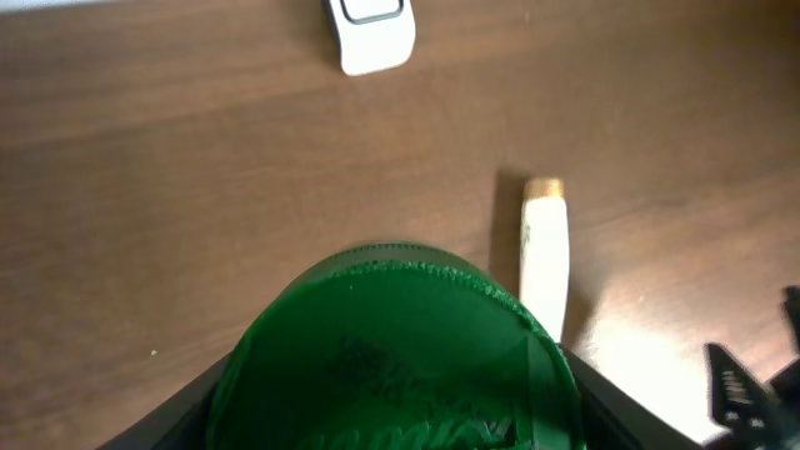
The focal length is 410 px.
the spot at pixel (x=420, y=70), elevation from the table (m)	0.000
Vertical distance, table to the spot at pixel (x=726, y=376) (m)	0.167
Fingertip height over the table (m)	0.368
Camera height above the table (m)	0.465
